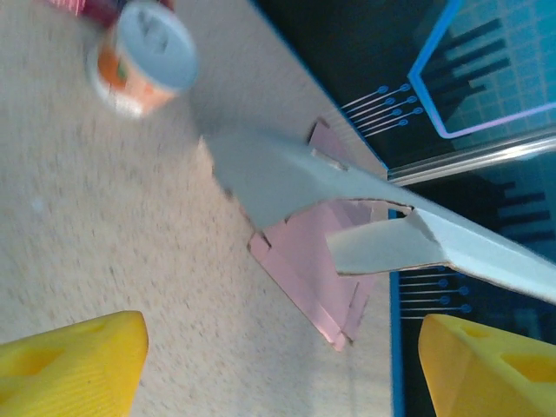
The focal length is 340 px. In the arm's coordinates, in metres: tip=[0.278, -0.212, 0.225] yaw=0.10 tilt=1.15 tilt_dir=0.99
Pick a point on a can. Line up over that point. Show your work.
Can: pixel (143, 64)
Spot straight below the gripper: (12, 322)
Error right in the image ≈ 0.029 m
Error up in the image ≈ 0.196 m
Image right, in the arm's axes = (cos(yaw), sin(yaw)) = (cos(0.10), sin(0.10)) = (0.995, 0.100)
Image up, in the arm's axes = (-sin(yaw), cos(yaw)) = (-0.100, 0.995)
Move = error right * image right + error up * image up = 0.029 * (0.995, 0.100) + 0.196 * (-0.100, 0.995) = (0.009, 0.198) m
Goal = tip + move = (0.278, -0.212) + (0.009, 0.198) = (0.287, -0.014) m
Distance to move = sqrt(0.009^2 + 0.198^2) = 0.198 m
Already lined up (within 0.02 m)? 0.198 >= 0.02, so no
